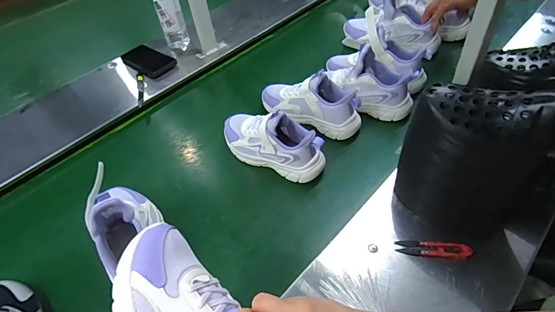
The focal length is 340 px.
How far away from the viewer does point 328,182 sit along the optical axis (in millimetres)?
631

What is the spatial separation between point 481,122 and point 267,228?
0.356m

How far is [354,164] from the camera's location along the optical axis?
0.651m

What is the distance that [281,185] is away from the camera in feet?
2.077

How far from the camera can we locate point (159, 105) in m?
0.827

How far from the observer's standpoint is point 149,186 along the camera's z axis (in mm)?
672

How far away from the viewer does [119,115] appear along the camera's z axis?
2.550 ft

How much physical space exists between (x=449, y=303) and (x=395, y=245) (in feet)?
0.335

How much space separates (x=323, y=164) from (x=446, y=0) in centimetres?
47.2

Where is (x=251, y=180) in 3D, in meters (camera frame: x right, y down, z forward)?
(-0.050, 0.047, 0.651)

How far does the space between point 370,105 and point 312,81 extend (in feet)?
0.473

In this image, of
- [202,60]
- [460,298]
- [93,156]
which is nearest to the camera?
[460,298]

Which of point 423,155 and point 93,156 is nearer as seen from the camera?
point 423,155

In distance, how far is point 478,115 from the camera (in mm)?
403

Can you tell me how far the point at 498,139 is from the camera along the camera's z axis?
39.2 cm

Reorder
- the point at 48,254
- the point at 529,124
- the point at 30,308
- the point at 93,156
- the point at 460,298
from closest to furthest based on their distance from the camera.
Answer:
the point at 529,124 → the point at 460,298 → the point at 30,308 → the point at 48,254 → the point at 93,156

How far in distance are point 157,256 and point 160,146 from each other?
0.449 meters

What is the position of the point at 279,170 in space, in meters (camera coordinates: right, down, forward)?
(0.004, 0.028, 0.639)

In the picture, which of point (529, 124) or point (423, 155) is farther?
point (423, 155)

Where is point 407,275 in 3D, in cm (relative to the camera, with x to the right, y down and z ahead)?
(18.4, 16.9, 47.1)

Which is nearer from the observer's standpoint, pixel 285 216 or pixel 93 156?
pixel 285 216

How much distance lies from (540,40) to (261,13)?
2.591 feet

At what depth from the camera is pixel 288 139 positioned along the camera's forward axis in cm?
65.9
